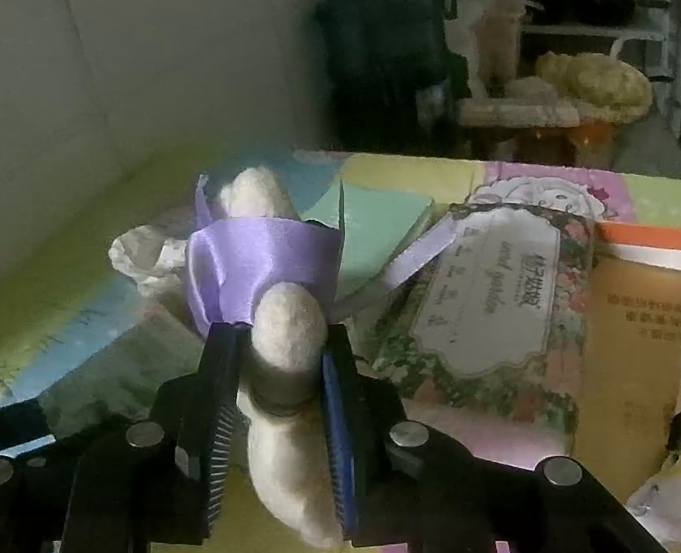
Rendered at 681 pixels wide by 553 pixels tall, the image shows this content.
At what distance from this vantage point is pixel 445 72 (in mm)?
947

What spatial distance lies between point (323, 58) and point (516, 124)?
1.388 feet

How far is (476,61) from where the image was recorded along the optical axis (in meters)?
1.211

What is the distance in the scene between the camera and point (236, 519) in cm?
20.5

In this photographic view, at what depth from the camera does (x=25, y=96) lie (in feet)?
1.231

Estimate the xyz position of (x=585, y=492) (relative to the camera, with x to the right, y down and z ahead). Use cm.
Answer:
(4.1, 3.7, 7.0)

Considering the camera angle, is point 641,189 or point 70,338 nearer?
point 70,338

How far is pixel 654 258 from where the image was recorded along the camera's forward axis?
0.269m

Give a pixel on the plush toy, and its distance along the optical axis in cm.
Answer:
[285, 343], 11.4 cm

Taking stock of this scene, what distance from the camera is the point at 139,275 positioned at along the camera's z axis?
0.851ft

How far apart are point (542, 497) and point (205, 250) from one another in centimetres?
10.8

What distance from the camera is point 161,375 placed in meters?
0.185

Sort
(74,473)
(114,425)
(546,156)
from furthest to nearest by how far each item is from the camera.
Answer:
(546,156)
(114,425)
(74,473)

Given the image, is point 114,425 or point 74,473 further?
point 114,425

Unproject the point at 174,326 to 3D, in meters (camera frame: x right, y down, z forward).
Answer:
(-0.070, 0.023, 0.203)

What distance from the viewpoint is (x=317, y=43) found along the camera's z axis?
94.1cm

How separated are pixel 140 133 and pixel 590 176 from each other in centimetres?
48.0

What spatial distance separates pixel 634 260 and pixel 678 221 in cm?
8.3
